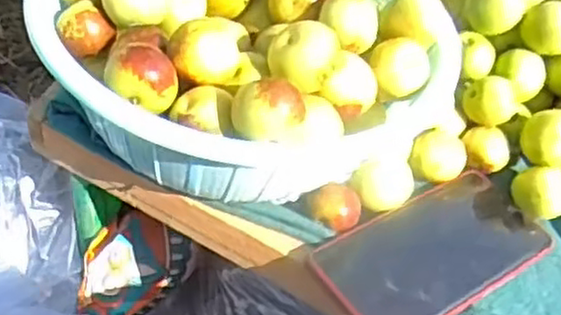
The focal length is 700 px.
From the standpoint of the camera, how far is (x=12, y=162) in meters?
0.58

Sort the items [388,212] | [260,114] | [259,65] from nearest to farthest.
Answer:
[260,114] < [259,65] < [388,212]

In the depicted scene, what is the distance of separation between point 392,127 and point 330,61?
0.353 feet

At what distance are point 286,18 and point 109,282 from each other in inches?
11.21

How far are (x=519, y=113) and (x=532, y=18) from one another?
67mm

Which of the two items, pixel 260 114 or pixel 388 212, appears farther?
pixel 388 212

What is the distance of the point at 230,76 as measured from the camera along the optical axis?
1.302ft

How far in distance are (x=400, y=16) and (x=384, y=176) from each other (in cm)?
10.5

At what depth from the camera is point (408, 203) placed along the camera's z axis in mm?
480

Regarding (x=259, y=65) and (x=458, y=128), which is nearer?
(x=259, y=65)

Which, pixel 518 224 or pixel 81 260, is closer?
pixel 518 224

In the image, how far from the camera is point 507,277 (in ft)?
1.54

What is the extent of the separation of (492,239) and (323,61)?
0.611ft

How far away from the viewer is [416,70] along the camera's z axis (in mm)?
432

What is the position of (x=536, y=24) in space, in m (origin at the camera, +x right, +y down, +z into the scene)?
(0.179, -0.094, 0.520)

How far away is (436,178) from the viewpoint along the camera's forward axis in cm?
50.3

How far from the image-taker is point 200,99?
1.234 ft

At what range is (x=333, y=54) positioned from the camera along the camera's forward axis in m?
0.39

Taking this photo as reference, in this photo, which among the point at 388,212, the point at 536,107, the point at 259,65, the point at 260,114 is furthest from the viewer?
the point at 536,107

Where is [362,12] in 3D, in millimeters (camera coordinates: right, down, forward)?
(47, -85, 423)

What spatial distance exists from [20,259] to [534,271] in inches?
16.12

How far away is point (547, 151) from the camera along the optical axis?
49.8 cm

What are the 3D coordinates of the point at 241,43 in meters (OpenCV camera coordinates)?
(-0.024, -0.070, 0.433)
